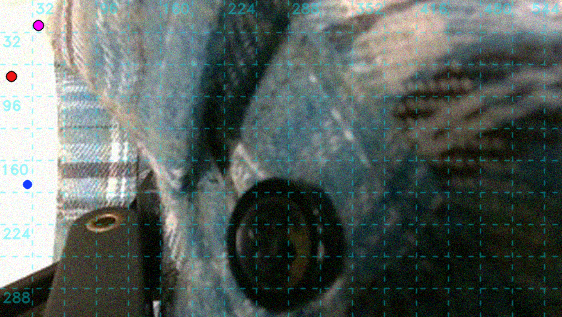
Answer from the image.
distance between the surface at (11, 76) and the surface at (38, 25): 2.2 cm
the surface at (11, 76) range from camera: 14.6 cm
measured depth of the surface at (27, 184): 13.8 cm
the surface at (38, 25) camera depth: 14.9 cm
